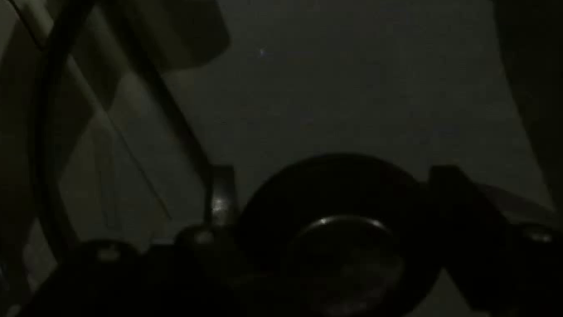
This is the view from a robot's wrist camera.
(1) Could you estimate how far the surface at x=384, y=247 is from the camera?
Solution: 14.9 centimeters
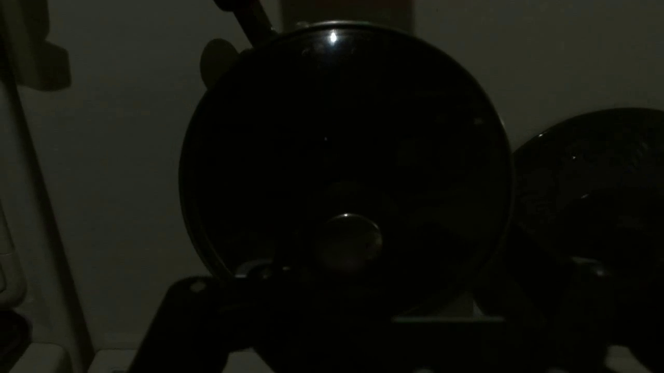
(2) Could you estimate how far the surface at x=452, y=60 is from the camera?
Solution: 18.6 centimeters
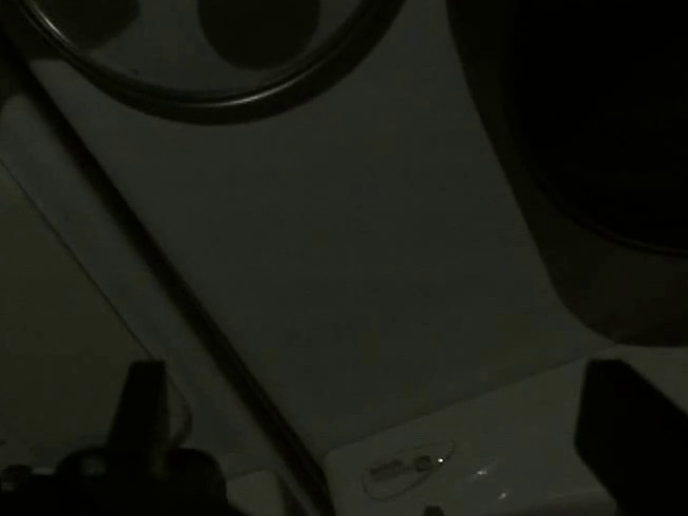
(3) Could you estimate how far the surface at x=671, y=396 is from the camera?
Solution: 47.5 centimeters
